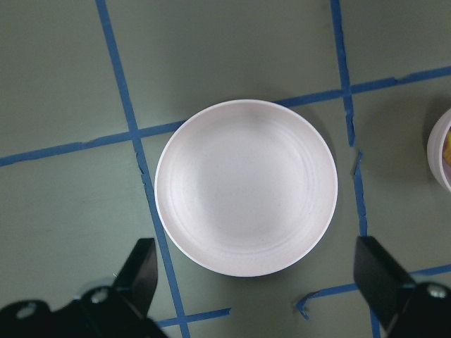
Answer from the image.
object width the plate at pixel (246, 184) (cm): 19.8
